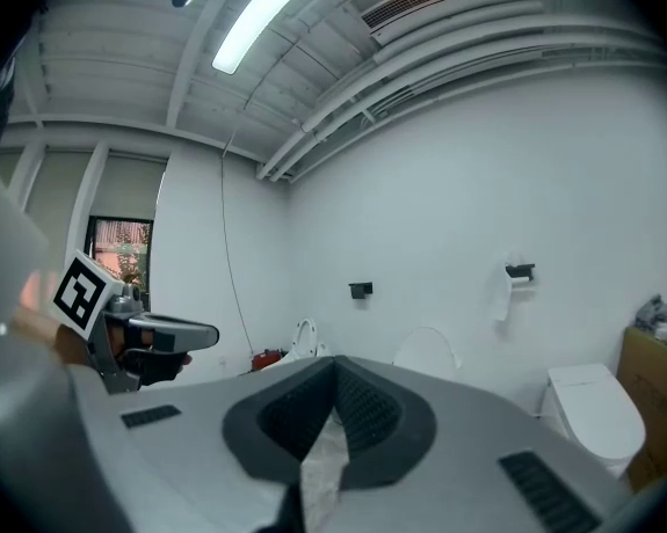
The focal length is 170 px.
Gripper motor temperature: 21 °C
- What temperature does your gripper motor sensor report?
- 21 °C
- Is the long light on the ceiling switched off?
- No, it's lit.
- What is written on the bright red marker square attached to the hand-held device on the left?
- The marker square isn't red; it is black and white, with a blocky pattern rather than writing.
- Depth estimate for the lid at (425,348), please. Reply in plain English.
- 0.87 metres from the camera.
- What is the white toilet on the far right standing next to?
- It is next to a brown cardboard box.
